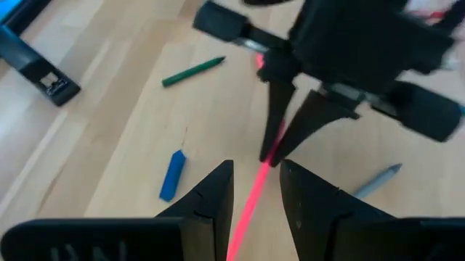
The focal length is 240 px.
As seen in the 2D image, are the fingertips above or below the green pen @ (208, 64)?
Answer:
Below.
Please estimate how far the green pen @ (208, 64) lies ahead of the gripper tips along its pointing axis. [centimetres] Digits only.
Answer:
22.3
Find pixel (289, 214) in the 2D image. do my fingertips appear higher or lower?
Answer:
Higher.
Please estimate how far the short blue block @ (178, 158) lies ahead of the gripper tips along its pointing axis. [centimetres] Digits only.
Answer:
11.6
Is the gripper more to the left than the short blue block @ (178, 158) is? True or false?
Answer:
False.
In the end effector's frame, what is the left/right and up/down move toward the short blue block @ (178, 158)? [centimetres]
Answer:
left by 6.7, then down by 4.9
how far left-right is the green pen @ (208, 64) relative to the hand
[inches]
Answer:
left by 1.8
